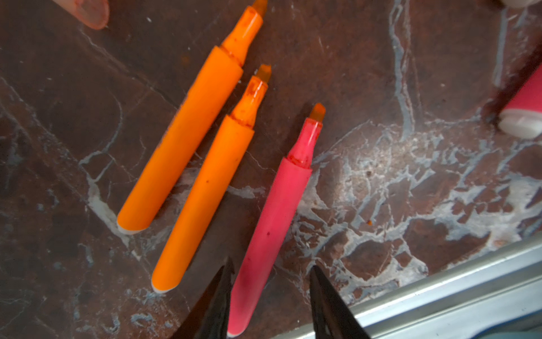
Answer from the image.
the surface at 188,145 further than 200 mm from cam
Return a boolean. false
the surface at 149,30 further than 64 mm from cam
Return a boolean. true
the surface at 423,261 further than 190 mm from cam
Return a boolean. false
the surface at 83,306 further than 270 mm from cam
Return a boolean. false
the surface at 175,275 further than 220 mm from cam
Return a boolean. false
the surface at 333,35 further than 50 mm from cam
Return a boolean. true
